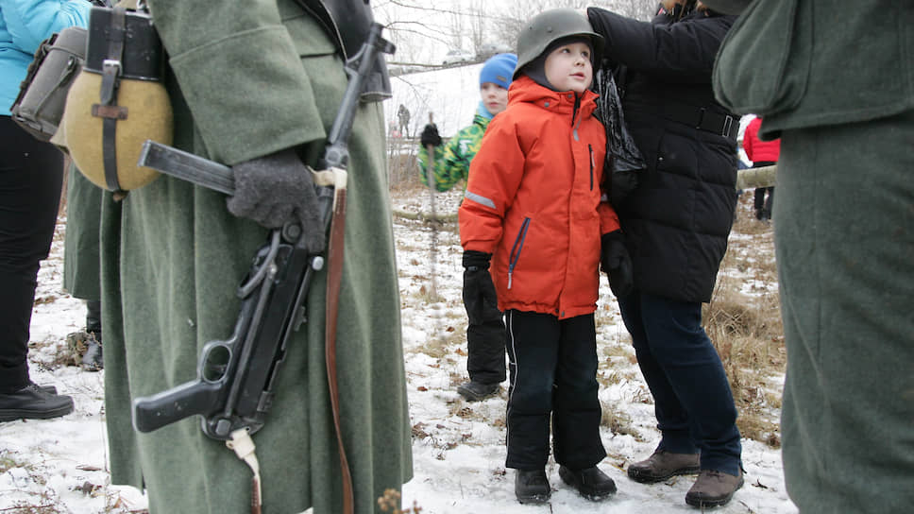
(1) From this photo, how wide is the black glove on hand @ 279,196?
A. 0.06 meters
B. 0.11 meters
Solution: B
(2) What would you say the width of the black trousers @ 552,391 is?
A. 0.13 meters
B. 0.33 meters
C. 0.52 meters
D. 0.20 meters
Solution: D
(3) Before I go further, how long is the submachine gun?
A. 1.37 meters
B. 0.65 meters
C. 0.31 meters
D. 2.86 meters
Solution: B
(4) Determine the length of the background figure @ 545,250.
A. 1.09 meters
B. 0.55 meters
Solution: A
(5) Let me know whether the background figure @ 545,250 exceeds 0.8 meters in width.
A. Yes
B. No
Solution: B
